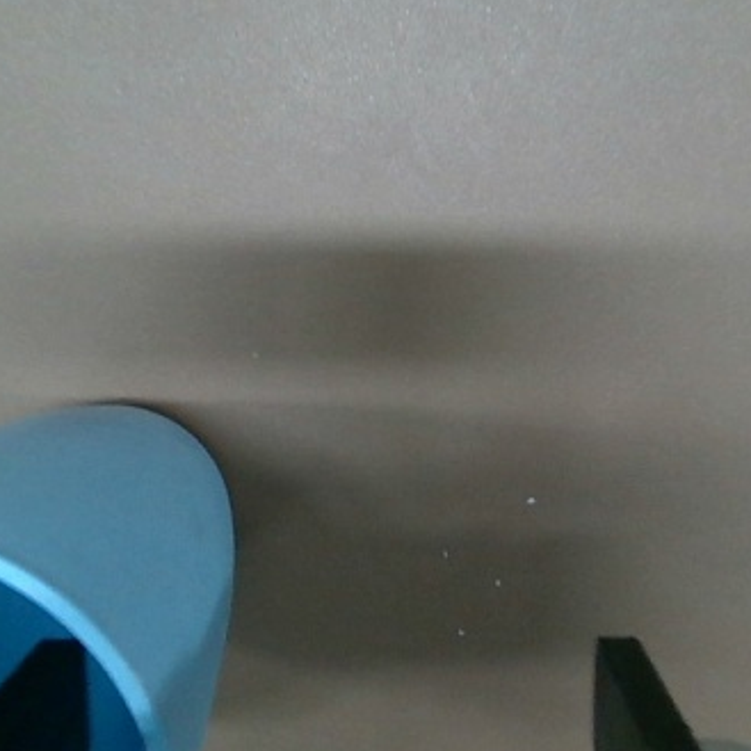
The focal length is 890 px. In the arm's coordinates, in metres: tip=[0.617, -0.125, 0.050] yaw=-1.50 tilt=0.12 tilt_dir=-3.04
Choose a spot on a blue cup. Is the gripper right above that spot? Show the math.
Blue cup: pixel (3, 544)
Spot straight below the gripper: (354, 531)
Offset right in the picture ≈ -0.046 m
Offset up in the picture ≈ 0.038 m
Picture right, in the arm's axes = (cos(yaw), sin(yaw)) = (cos(-1.50), sin(-1.50)) = (0.071, -0.997)
Picture up, in the arm's axes = (-sin(yaw), cos(yaw)) = (0.997, 0.071)
Move = offset right × picture right + offset up × picture up = -0.046 × (0.071, -0.997) + 0.038 × (0.997, 0.071) = (0.035, 0.049) m
Target = tip + move = (0.617, -0.125) + (0.035, 0.049) = (0.652, -0.076) m
Length of the move = √(0.035² + 0.049²) = 0.060 m
Lined up (within 0.02 m)? 0.060 ≥ 0.02, so no
